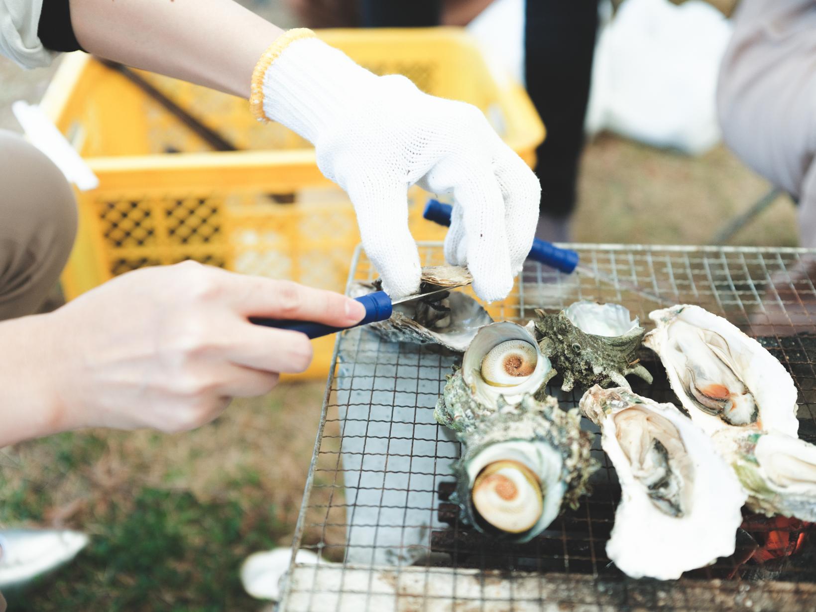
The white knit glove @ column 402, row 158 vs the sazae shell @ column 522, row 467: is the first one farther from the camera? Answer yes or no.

Yes

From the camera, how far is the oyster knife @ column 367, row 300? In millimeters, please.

Close to 517 mm.

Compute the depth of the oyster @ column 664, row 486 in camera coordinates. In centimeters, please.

Approximately 49.5 cm.

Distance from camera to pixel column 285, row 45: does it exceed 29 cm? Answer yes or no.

Yes

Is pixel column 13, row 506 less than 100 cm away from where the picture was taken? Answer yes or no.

Yes

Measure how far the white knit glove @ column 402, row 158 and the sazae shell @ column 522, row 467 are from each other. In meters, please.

I'd say 0.203 m.

